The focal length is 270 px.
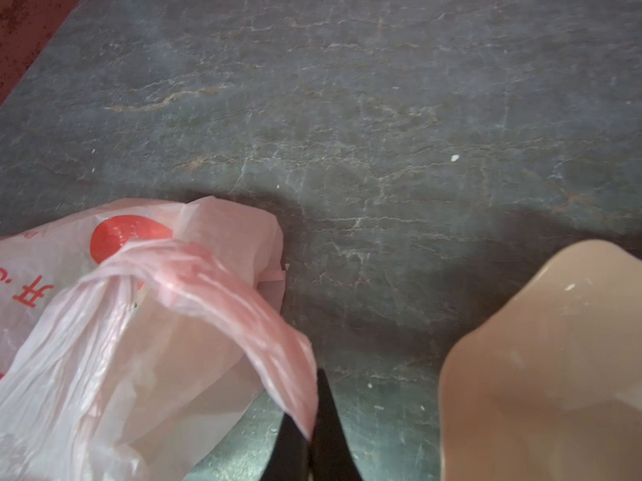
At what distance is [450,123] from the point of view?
10.62 inches

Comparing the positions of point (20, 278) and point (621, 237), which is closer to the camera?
point (20, 278)

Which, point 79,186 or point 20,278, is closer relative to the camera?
point 20,278

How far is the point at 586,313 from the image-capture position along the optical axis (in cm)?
17.9

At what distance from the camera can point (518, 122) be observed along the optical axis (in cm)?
26.0

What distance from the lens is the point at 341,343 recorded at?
0.22 meters

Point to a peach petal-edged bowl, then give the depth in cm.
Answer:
(571, 354), 18.7 cm

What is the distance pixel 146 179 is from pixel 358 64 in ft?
0.91

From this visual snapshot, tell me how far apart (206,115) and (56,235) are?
0.21 m

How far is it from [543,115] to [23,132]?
0.65 metres

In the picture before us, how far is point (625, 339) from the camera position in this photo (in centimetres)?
18.0

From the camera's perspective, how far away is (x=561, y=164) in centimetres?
24.3

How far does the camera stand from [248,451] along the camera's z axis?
0.691 ft

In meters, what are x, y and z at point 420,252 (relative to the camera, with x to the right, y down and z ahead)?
(0.084, 0.009, 0.237)

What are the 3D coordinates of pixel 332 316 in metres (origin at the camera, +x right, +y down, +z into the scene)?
(0.009, 0.060, 0.232)

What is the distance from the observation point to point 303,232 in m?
0.26

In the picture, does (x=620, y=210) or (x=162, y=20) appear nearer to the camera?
(x=620, y=210)

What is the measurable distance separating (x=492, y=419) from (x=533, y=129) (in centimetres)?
23.1
